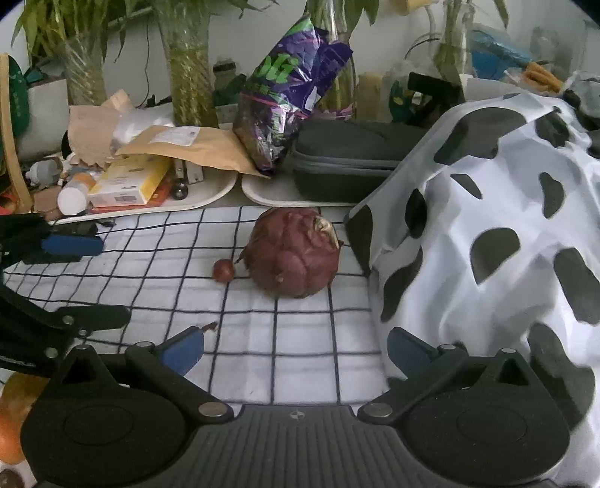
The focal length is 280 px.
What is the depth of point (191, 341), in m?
0.110
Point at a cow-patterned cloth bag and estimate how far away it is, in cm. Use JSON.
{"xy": [488, 233], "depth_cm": 17.6}
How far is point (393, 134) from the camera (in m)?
0.311
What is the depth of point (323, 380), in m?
0.190
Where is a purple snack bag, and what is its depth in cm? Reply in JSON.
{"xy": [285, 90], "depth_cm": 30.1}
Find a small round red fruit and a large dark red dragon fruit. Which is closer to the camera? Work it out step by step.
Small round red fruit: at (224, 270), depth: about 24.6 cm
Large dark red dragon fruit: at (294, 253), depth: about 20.1 cm
Depths: 20.1 < 24.6
Answer: large dark red dragon fruit
